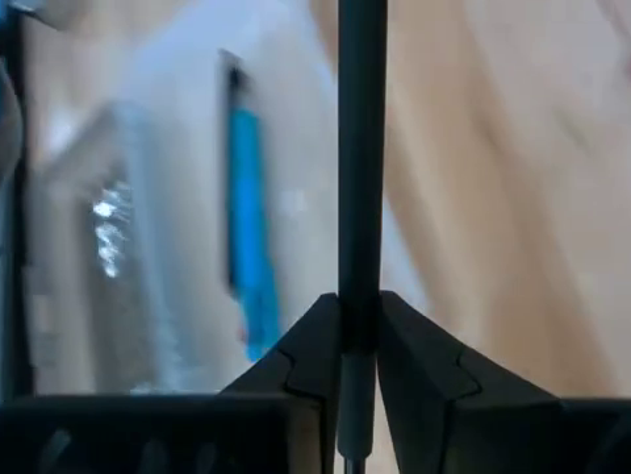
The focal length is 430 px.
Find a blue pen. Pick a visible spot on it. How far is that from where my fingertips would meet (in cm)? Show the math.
Where the fingertips would meet: pixel (362, 316), depth: about 11.0 cm
Blue pen: pixel (250, 265), depth: about 21.2 cm
Forward = object depth - fingertip depth = 21.2 - 11.0 = 10.2 cm
Right of the fingertips: about -4.6 cm
Down from the fingertips: about -0.7 cm
Straight-line distance = sqrt(forward^2 + right^2 + down^2) = sqrt(10.2^2 + (-4.6)^2 + (-0.7)^2) = 11.2 cm
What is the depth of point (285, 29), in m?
0.240
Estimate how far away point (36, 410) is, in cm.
3.5
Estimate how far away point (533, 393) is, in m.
0.059
